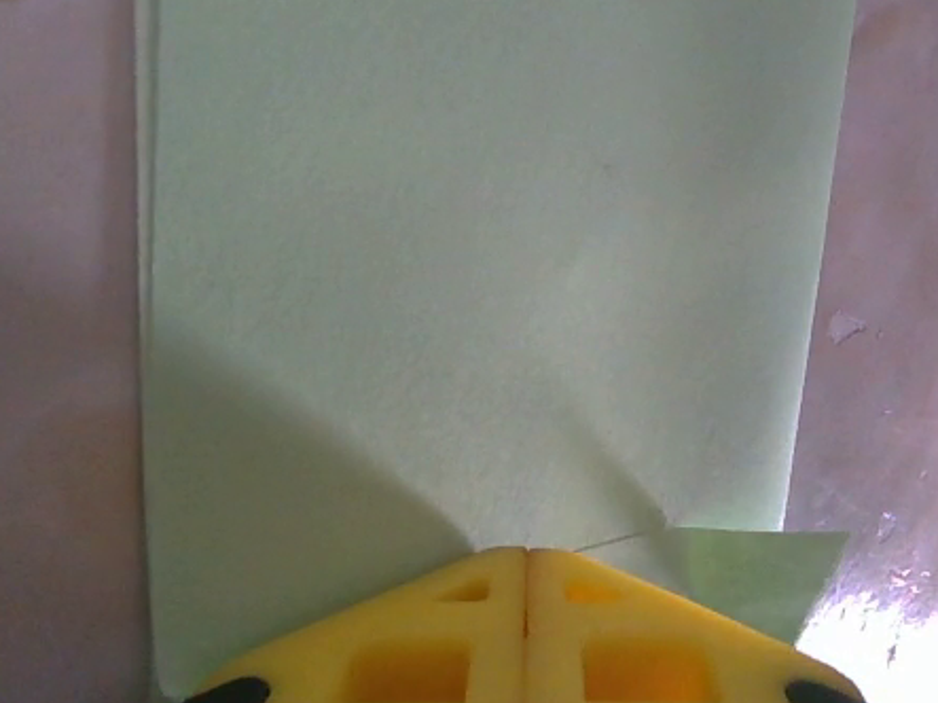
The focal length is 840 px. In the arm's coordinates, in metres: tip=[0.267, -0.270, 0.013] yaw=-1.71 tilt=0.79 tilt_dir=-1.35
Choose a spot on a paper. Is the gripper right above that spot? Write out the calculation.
Paper: pixel (500, 39)
Where the gripper would land: (514, 586)
Offset right in the picture ≈ -0.003 m
Offset up in the picture ≈ 0.060 m
Picture right, in the arm's axes = (cos(yaw), sin(yaw)) = (cos(-1.71), sin(-1.71)) = (-0.139, -0.990)
Picture up, in the arm's axes = (-sin(yaw), cos(yaw)) = (0.990, -0.139)
Move = offset right × picture right + offset up × picture up = -0.003 × (-0.139, -0.990) + 0.060 × (0.990, -0.139) = (0.060, -0.005) m
Goal = tip + move = (0.267, -0.270) + (0.060, -0.005) = (0.327, -0.275) m
Distance to move = √(0.060² + (-0.005)²) = 0.060 m
Lined up (within 0.02 m)? 0.060 ≥ 0.02, so no
